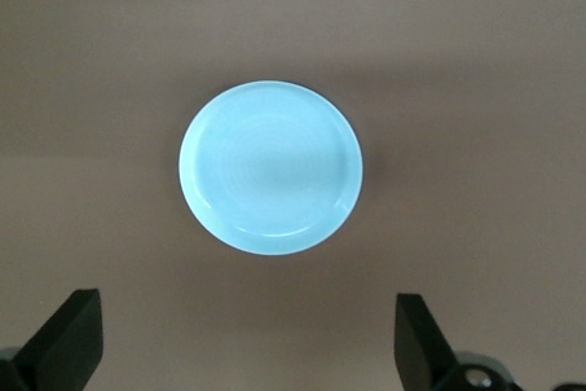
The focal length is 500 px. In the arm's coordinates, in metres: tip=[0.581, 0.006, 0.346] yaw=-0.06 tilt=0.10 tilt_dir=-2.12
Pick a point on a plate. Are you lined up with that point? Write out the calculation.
Plate: at (272, 170)
Going straight down, the gripper lands at: (289, 111)
Gap right in the picture: about -0.017 m
Gap up in the picture: about -0.062 m
Picture right, in the arm's axes = (cos(yaw), sin(yaw)) = (cos(-0.06), sin(-0.06)) = (0.998, -0.060)
Picture up, in the arm's axes = (-sin(yaw), cos(yaw)) = (0.060, 0.998)
Move = gap right * picture right + gap up * picture up = -0.017 * (0.998, -0.060) + (-0.062) * (0.060, 0.998) = (-0.021, -0.061) m
Goal = tip + move = (0.581, 0.006) + (-0.021, -0.061) = (0.560, -0.055) m
Distance to move = sqrt((-0.021)^2 + (-0.061)^2) = 0.065 m
Lined up (within 0.02 m)? 0.065 >= 0.02, so no
